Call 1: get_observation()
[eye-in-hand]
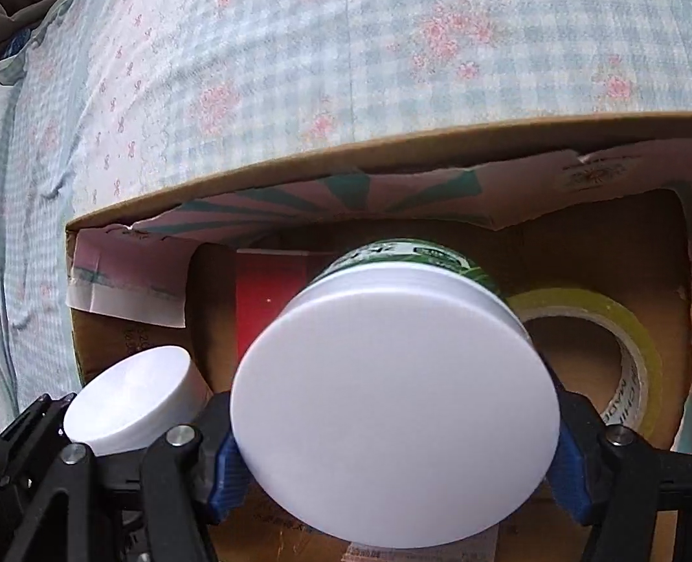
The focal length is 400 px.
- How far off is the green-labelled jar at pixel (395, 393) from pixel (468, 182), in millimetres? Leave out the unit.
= 68
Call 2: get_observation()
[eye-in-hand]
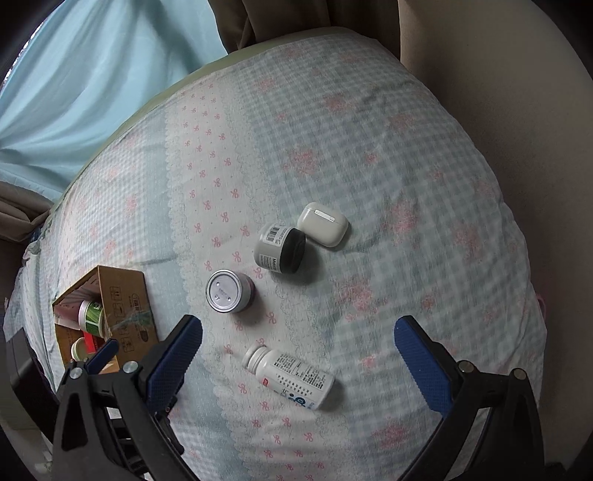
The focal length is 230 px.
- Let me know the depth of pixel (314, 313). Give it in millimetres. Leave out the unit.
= 266
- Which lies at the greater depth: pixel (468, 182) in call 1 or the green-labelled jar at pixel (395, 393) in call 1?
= pixel (468, 182) in call 1
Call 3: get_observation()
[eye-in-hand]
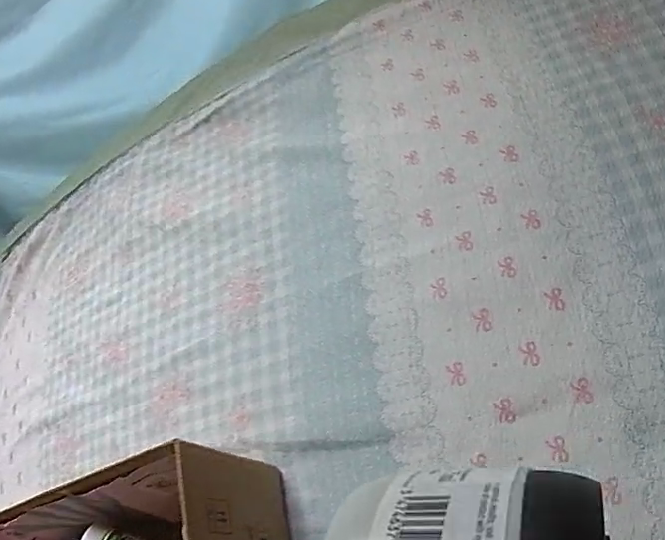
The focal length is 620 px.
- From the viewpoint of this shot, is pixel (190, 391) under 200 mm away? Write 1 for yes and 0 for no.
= 0
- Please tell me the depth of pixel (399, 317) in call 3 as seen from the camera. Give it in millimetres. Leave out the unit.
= 408
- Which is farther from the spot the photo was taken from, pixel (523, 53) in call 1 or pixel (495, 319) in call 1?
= pixel (523, 53) in call 1
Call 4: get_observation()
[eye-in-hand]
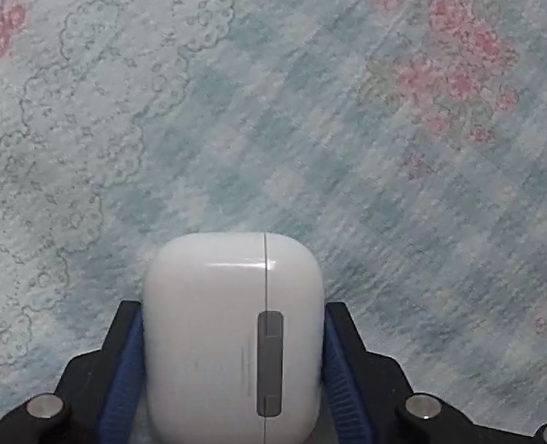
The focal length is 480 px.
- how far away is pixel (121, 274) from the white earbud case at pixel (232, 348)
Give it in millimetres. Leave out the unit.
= 37
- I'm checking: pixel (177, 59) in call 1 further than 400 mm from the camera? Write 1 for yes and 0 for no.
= 0
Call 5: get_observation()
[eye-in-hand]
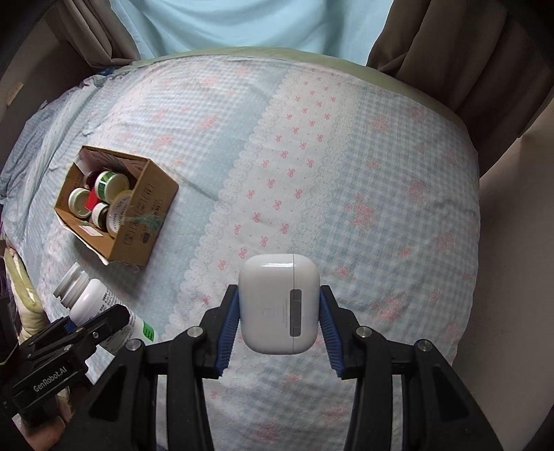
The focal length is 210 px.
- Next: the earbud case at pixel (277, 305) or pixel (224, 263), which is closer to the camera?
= earbud case at pixel (277, 305)
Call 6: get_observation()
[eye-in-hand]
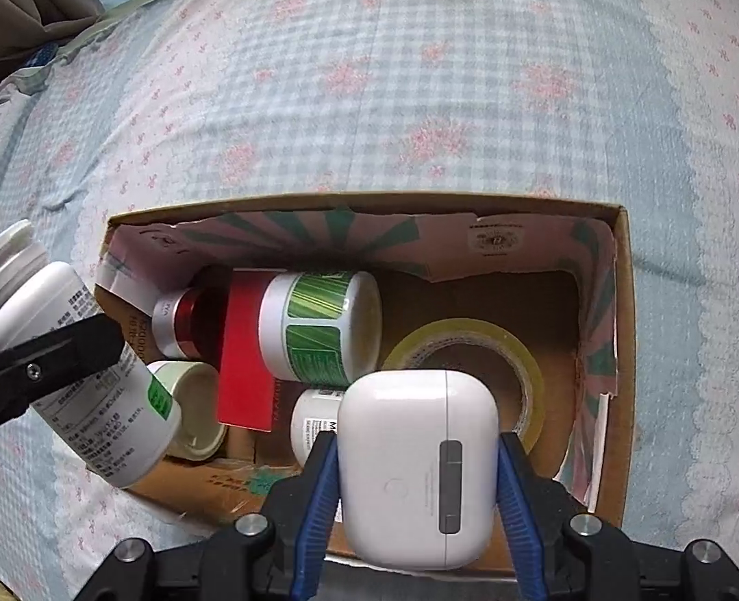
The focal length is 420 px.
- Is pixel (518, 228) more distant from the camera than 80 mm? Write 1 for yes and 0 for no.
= 1
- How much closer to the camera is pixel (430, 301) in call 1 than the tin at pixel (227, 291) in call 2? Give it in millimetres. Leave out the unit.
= 187
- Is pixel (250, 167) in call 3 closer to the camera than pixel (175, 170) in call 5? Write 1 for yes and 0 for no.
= 0
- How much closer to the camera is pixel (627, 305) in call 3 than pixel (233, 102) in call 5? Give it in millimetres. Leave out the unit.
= 68
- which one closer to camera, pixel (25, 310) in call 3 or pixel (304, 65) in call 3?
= pixel (304, 65) in call 3
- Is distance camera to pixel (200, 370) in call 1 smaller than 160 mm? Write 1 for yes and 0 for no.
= 0
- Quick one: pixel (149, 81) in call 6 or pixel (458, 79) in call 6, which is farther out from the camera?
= pixel (149, 81) in call 6
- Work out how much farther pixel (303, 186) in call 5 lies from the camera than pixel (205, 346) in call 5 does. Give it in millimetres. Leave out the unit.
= 261
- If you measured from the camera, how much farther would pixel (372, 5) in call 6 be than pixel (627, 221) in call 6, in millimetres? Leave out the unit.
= 188
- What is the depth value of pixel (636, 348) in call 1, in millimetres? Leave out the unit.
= 119
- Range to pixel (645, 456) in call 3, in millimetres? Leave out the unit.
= 284
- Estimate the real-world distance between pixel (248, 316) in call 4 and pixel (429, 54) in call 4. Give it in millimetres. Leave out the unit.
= 83
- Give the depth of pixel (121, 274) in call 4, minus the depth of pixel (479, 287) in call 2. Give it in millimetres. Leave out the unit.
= -100
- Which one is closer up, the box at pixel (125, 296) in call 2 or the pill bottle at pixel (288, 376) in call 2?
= pill bottle
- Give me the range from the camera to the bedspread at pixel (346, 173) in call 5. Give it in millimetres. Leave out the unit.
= 331
